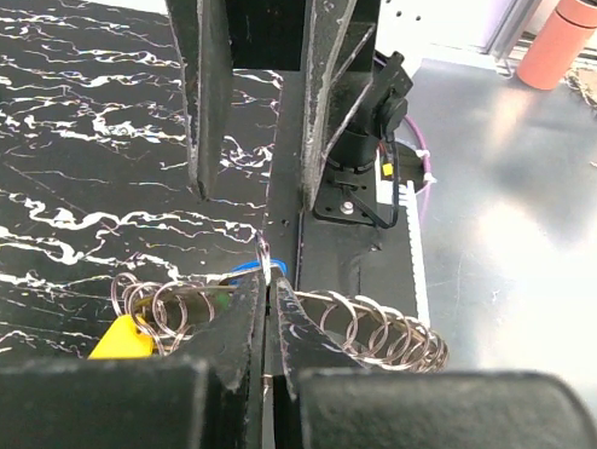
* **farther from camera (the spot at pixel (138, 78) vs the spot at pixel (485, 55)):** spot at pixel (485, 55)
* **the spot at pixel (36, 200) distance from lens (cm):** 46.8
* **depth to the spot at pixel (193, 136) (cm):** 14.9
